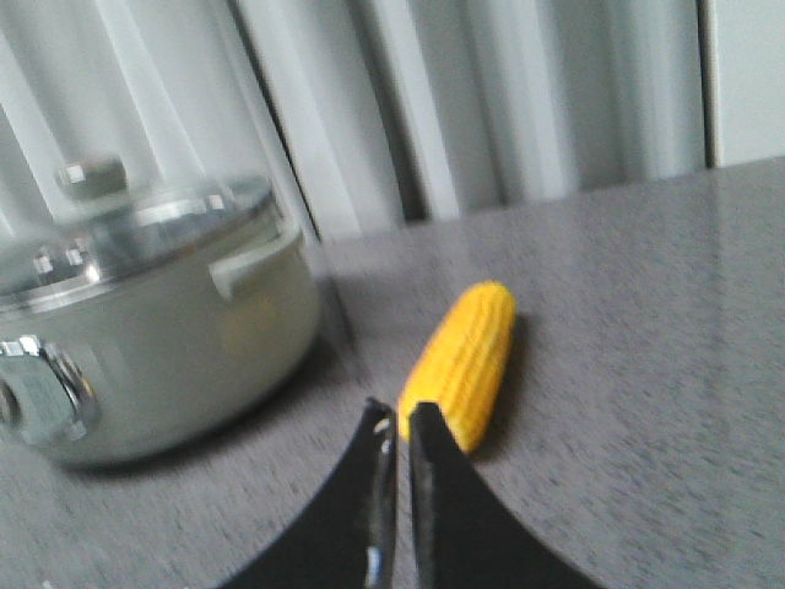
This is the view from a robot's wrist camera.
Estimate the distance between the camera and the corn seen at (x=456, y=374).
=> 339 mm.
Does the end effector need a leftward or rightward shift to align with the pot seen at (x=162, y=313)?
=> Left.
Must the end effector translate rightward to align with the corn seen at (x=456, y=374)?
=> Yes.
Please estimate how far the pot seen at (x=162, y=313) lies ahead of the gripper tips along its pointing axis.
=> 226 mm.
